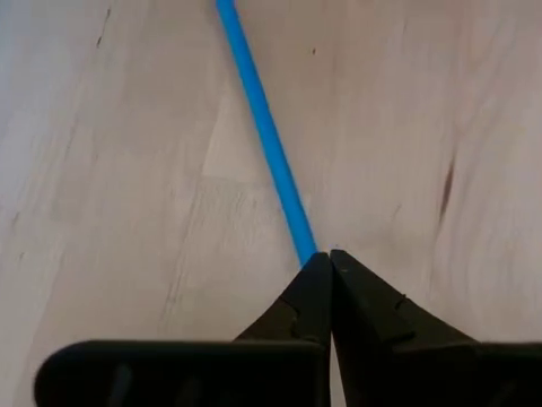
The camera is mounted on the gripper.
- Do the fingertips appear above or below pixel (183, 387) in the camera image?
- The fingertips appear above pixel (183, 387) in the camera image.
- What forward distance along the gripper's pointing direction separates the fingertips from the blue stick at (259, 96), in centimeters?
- 5.2 centimeters from the fingertips.
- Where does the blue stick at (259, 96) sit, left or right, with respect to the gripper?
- Left, no doubt.
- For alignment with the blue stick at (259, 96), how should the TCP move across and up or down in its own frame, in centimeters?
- Go 2.1 centimeters to the left and 4.7 centimeters up.
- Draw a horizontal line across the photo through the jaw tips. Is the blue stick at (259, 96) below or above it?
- In the photo, the blue stick at (259, 96) is above the jaw tips.
